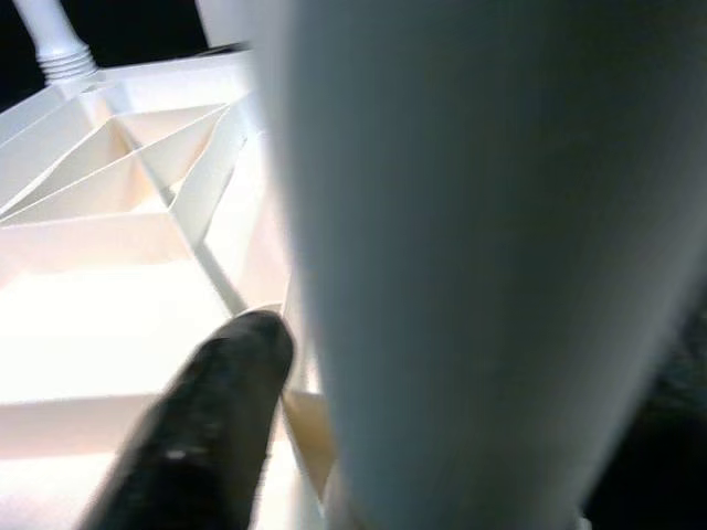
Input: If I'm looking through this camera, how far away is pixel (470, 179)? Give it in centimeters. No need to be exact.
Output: 4 cm.
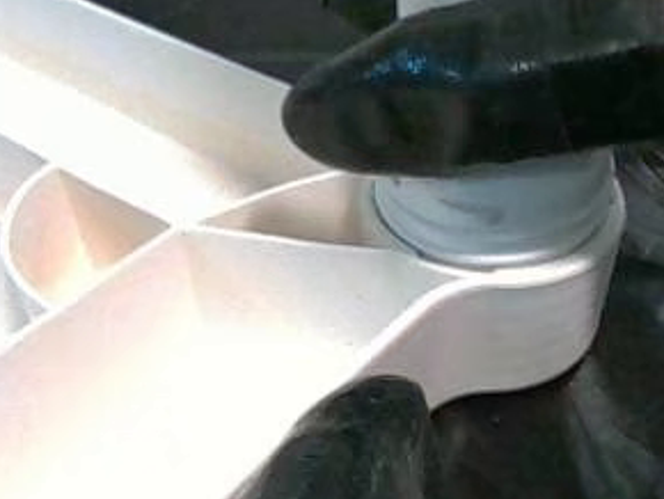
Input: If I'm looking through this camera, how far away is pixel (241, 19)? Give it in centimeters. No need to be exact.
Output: 27 cm.
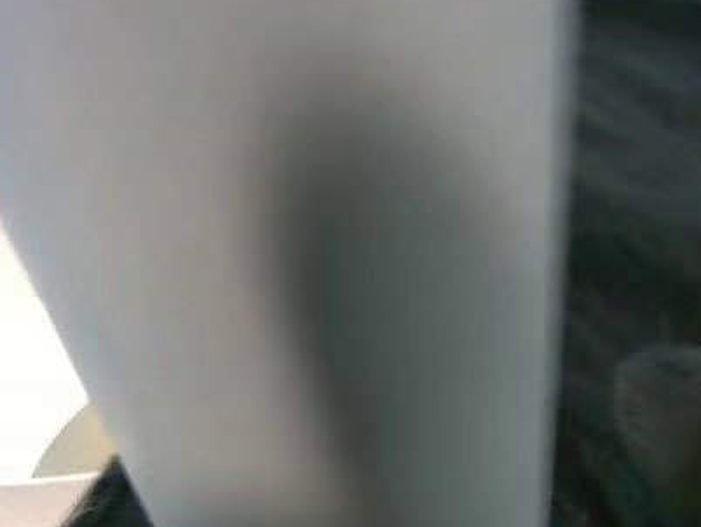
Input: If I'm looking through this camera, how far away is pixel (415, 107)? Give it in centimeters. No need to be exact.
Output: 5 cm.
